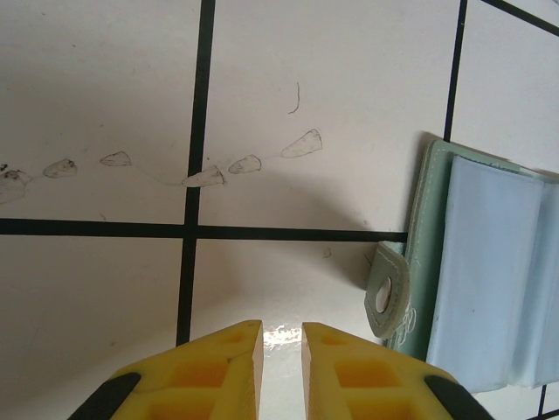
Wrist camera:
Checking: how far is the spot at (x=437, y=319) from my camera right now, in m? Around 0.136 m.
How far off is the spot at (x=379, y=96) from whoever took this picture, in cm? Around 12.3 cm.
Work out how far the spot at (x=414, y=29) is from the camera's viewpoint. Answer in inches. Around 5.0 in.
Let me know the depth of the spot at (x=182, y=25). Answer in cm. Around 9.4 cm.
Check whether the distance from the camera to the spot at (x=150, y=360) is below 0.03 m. No.
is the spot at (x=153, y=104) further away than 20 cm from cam No.
